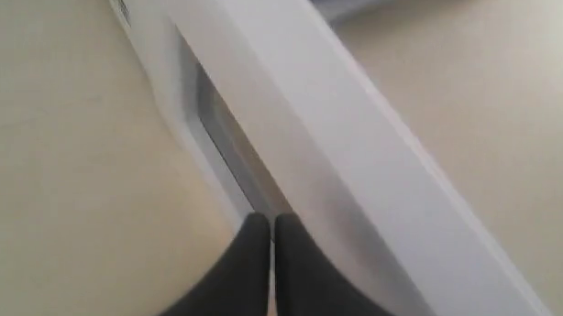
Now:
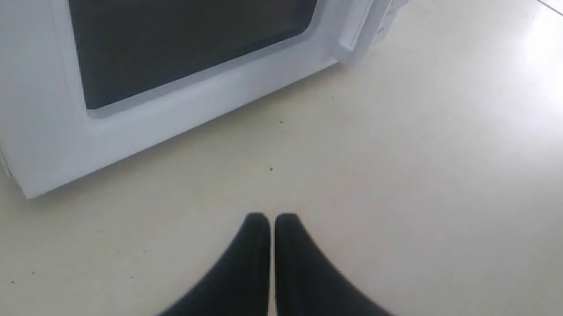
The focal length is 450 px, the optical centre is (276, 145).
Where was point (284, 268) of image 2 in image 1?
on the gripper
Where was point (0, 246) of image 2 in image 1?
[145, 150]
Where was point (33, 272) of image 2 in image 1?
[173, 175]
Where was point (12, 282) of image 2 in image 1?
[158, 182]
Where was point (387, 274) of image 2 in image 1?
[478, 214]
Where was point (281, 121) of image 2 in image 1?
[394, 47]
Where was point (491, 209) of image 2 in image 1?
out of view
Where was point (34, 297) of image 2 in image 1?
[176, 197]
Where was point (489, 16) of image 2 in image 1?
out of view
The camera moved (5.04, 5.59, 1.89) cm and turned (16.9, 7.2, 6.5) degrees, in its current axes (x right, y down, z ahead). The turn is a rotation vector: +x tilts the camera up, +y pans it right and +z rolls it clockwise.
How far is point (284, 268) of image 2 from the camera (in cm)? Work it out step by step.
Match in image 1: it moves with the camera, so can't triangulate
Depth by eye ≈ 8.4 cm
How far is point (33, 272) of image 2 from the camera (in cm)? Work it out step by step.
Match in image 1: (173, 175)
Lens distortion: small
Corrected for the turn = (173, 175) rotated by (-16.9, -7.2, -6.5) degrees = (114, 336)
Parallax in x = 114 − 33 = 81 px
Pixels from centre = 114 − 276 = -162 px
Depth = (focal length × move right − pixels from centre × move ahead) / parallax = (450 × 5.04 − (-162) × 1.89) / 81 = (2268 − (-306.18)) / 81 = 2574.18 / 81 = 31.8 cm
